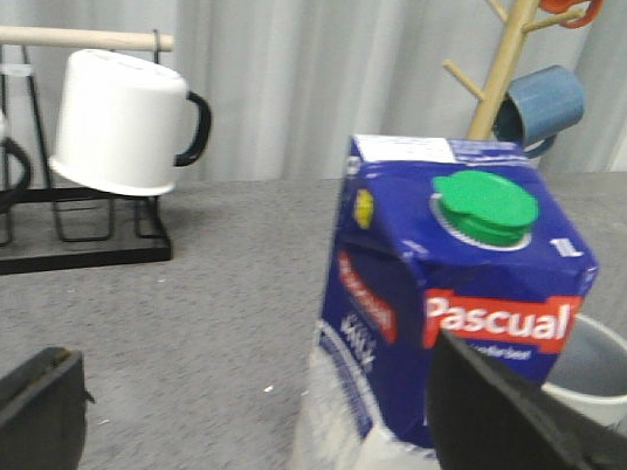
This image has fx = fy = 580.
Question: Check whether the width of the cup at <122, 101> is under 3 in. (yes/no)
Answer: no

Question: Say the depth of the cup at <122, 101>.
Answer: ~39.6 cm

